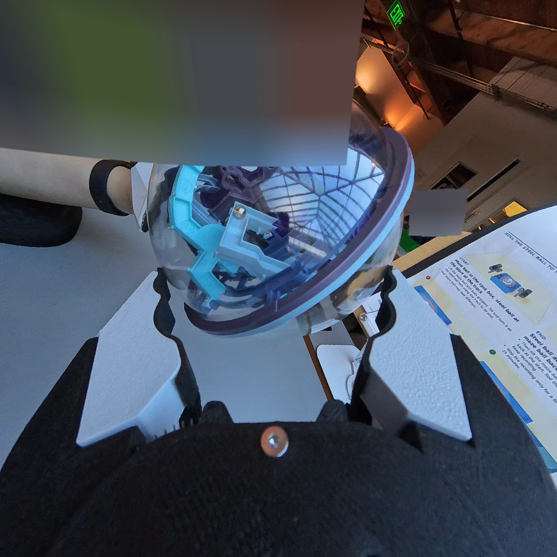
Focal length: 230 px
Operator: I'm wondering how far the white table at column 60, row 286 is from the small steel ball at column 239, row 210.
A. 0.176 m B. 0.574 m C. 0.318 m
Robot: C
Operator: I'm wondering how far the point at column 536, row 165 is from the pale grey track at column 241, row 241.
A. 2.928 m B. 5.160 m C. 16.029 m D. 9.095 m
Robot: B
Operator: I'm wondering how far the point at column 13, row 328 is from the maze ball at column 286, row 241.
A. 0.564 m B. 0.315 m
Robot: B
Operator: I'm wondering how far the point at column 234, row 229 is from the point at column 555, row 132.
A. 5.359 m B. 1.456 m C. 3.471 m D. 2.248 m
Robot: A
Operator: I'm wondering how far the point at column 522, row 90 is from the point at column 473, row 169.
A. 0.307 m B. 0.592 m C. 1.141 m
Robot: C
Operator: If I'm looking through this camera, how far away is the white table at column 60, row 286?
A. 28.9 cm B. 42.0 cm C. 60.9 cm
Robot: A
